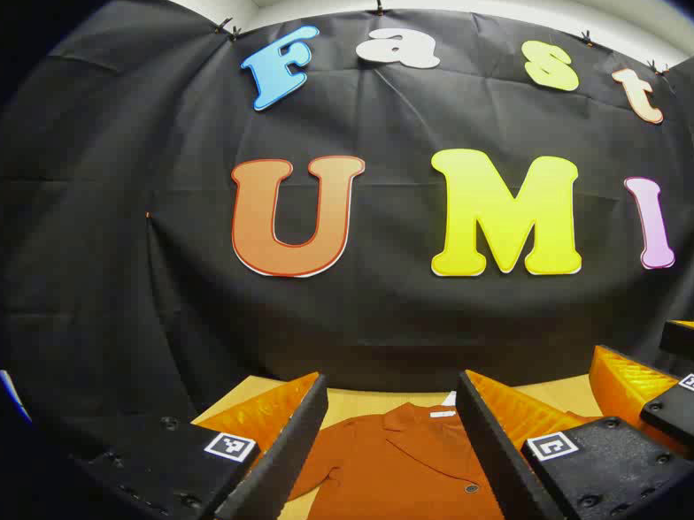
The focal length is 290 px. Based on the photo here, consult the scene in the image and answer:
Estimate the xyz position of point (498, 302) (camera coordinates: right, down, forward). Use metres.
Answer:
(0.309, 0.103, 0.516)

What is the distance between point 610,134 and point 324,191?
80.7cm

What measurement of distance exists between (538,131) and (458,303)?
1.713 feet

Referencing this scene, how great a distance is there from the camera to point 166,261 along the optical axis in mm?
660

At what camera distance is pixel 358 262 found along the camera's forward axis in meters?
0.573

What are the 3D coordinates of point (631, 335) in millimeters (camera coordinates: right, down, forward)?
(758, 244, 446)

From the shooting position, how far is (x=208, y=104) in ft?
2.167

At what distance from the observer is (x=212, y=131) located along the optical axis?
0.651 m

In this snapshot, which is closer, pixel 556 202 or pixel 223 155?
pixel 556 202

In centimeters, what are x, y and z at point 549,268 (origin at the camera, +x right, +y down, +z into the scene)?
(43.1, 2.1, 49.5)

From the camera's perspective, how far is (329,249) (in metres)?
0.586

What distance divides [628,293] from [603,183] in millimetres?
335

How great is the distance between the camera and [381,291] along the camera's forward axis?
1.849ft

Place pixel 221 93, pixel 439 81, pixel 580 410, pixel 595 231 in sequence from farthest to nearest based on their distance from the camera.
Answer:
pixel 221 93 > pixel 439 81 > pixel 595 231 > pixel 580 410

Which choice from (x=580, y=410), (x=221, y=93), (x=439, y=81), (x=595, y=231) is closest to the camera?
(x=580, y=410)

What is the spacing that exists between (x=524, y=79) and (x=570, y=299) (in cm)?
68.9

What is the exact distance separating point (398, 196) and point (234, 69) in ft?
2.400

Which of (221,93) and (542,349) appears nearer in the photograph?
(542,349)

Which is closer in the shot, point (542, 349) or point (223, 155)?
point (542, 349)

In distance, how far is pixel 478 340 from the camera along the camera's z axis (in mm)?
534

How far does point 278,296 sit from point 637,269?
35.81 inches

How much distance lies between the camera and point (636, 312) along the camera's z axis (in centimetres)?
43.9

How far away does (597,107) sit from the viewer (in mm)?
451
